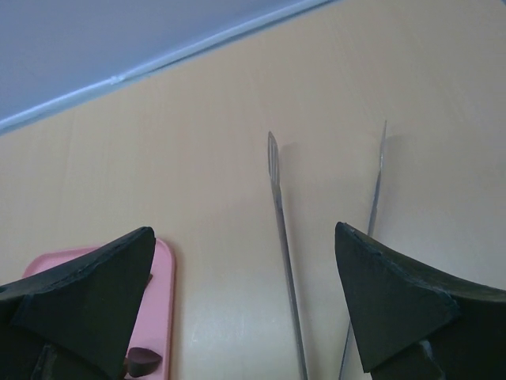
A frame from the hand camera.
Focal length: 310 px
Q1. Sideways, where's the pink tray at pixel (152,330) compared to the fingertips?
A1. 98 millimeters left

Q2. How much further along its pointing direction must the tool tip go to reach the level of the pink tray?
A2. About 14 millimeters

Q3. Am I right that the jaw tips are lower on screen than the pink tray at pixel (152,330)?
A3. No

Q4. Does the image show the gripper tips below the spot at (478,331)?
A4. No

